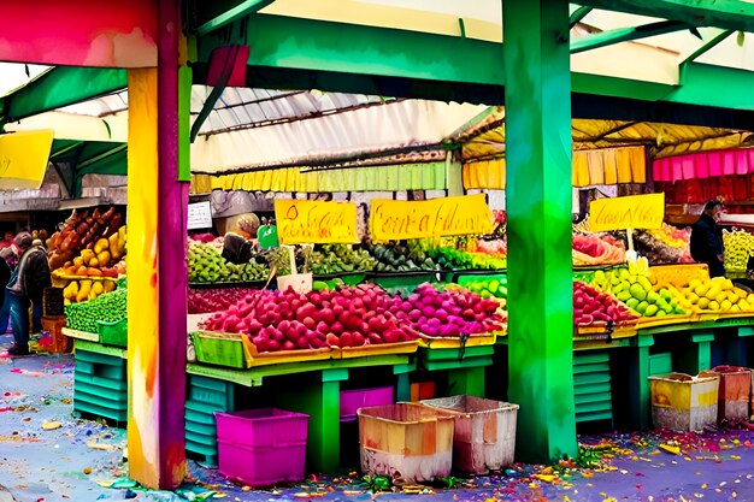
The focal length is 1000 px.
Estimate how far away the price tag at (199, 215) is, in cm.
1018.8
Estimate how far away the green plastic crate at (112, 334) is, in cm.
822.7
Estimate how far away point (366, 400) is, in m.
7.148
